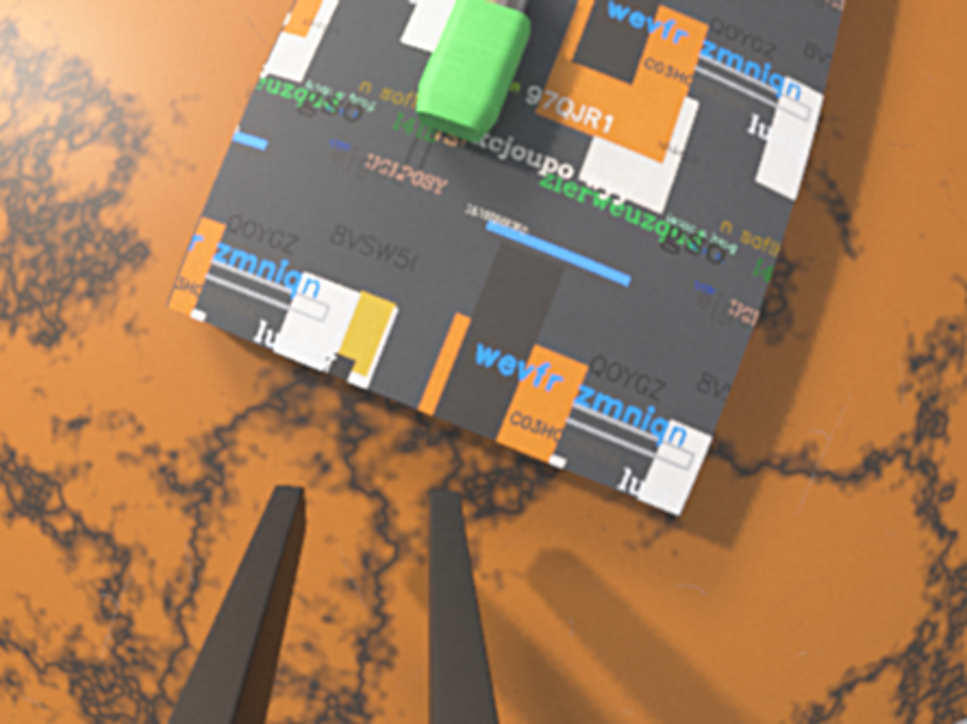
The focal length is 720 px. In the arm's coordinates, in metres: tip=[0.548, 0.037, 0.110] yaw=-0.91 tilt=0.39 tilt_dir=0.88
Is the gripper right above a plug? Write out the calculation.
Plug: pixel (472, 66)
Where the gripper would land: (382, 488)
Gap right in the image ≈ 0.021 m
Gap up in the image ≈ 0.097 m
Image right, in the arm's axes = (cos(yaw), sin(yaw)) = (cos(-0.91), sin(-0.91)) = (0.614, -0.790)
Image up, in the arm's axes = (-sin(yaw), cos(yaw)) = (0.790, 0.614)
Move = gap right × image right + gap up × image up = 0.021 × (0.614, -0.790) + 0.097 × (0.790, 0.614) = (0.090, 0.043) m
New position = tip + move = (0.548, 0.037) + (0.090, 0.043) = (0.638, 0.080) m
Length of the move = √(0.090² + 0.043²) = 0.100 m
Lined up (within 0.02 m)? 0.100 ≥ 0.02, so no
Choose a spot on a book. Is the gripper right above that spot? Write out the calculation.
Book: pixel (526, 231)
Where the gripper would land: (382, 488)
Gap right in the image ≈ 0.034 m
Gap up in the image ≈ 0.063 m
Image right, in the arm's axes = (cos(yaw), sin(yaw)) = (cos(-0.91), sin(-0.91)) = (0.614, -0.790)
Image up, in the arm's axes = (-sin(yaw), cos(yaw)) = (0.790, 0.614)
Move = gap right × image right + gap up × image up = 0.034 × (0.614, -0.790) + 0.063 × (0.790, 0.614) = (0.071, 0.012) m
New position = tip + move = (0.548, 0.037) + (0.071, 0.012) = (0.619, 0.049) m
Length of the move = √(0.071² + 0.012²) = 0.072 m
Lined up (within 0.02 m)? 0.072 ≥ 0.02, so no
